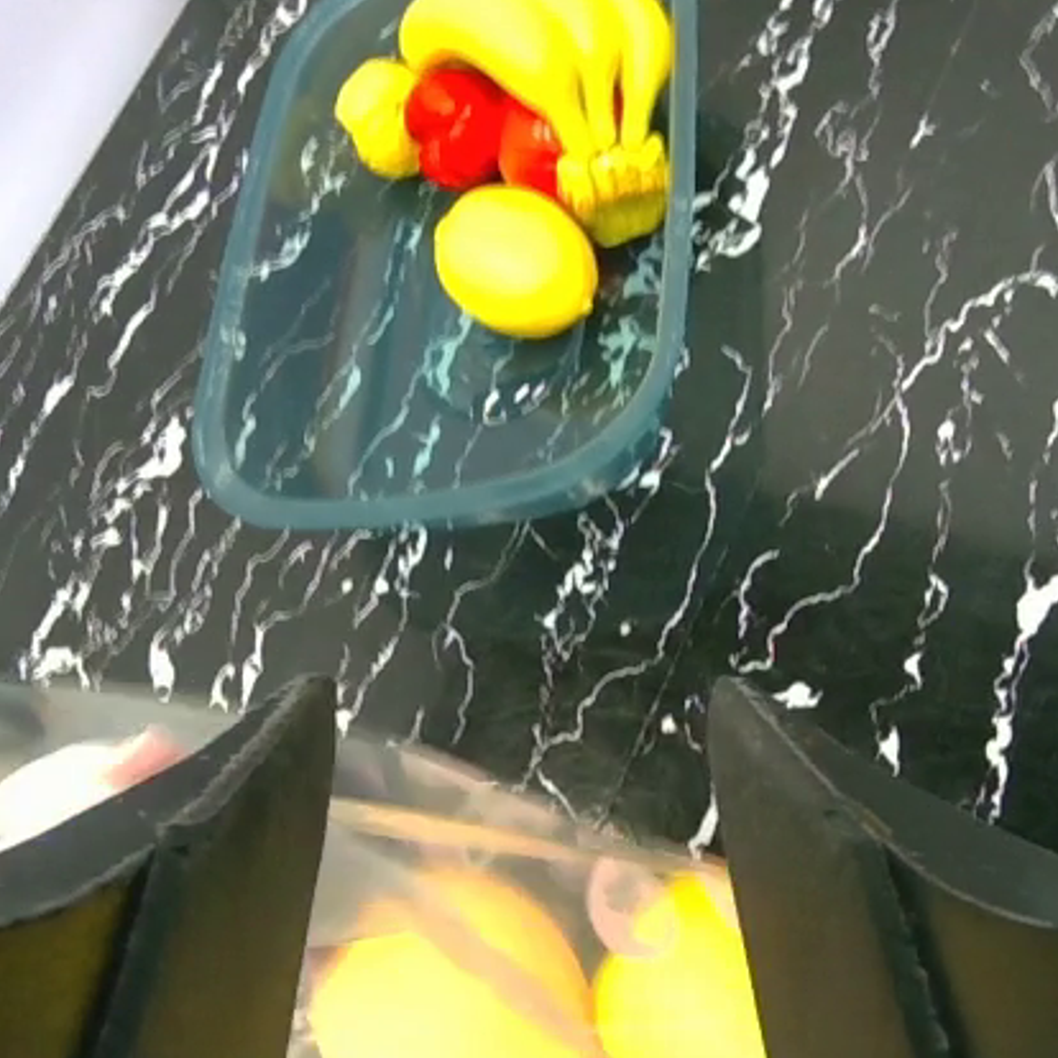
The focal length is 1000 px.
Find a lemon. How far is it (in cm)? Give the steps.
Position in the image: (512, 254)
Edges: (435, 260), (594, 260)
Apparent size = 594 - 435 = 159 px
True size: about 7.8 cm
Distance from the camera = focal length * true size / apparent size = 1000 * 7.8 / 159 = 49.1 cm
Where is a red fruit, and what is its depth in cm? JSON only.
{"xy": [530, 149], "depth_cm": 49.3}
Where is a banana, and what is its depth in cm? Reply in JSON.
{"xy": [479, 21], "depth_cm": 47.2}
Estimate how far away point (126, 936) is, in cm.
7.3
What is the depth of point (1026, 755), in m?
0.37
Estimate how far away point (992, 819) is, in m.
0.37
